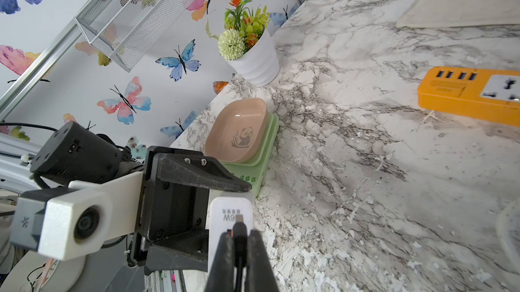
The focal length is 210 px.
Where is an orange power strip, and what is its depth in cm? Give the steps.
Location: (458, 98)
Endpoints: (474, 117), (477, 69)
Apparent size = sqrt((477 - 474)^2 + (117 - 69)^2) = 48 px
Physical size ≈ 5.8 cm
Depth = focal length * physical size / apparent size = 210 * 5.8 / 48 = 25.4 cm
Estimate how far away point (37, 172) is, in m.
0.183
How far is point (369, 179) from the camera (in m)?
0.299
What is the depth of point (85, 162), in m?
0.197
